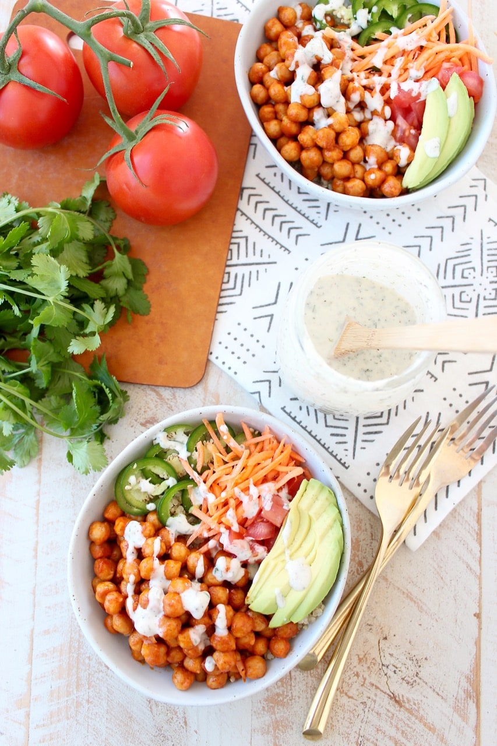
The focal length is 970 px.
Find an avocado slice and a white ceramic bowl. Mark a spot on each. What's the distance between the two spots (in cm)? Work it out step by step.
Avocado slice: at (300, 558), depth ≈ 52.5 cm
White ceramic bowl: at (119, 642), depth ≈ 55.0 cm
Difference in the image plane ≈ 11.4 cm
Depth difference = 55.0 - 52.5 = 2.5 cm
Total distance = √(difference in the image plane² + depth difference²) = √(11.4² + 2.5²) = 11.7 cm
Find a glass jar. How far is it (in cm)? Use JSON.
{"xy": [316, 367], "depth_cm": 52.0}
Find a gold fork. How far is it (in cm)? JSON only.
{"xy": [392, 514], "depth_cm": 57.7}
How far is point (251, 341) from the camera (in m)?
0.609
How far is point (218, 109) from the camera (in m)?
0.629
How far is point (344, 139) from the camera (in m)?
0.580
